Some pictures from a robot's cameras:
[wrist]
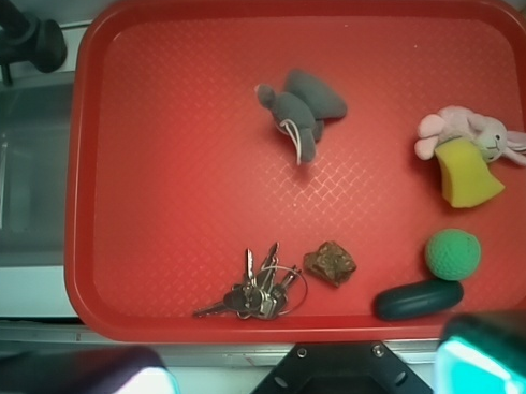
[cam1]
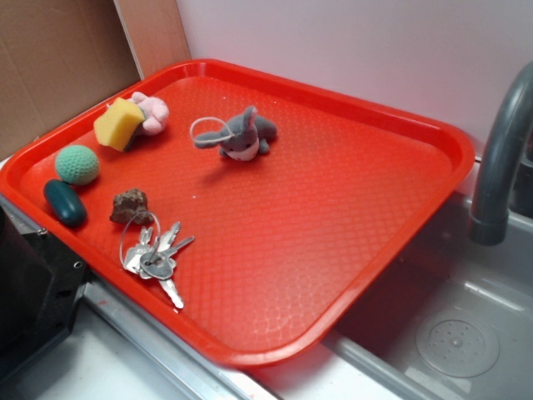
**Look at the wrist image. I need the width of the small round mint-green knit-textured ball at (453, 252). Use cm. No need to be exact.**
approximately 4 centimetres

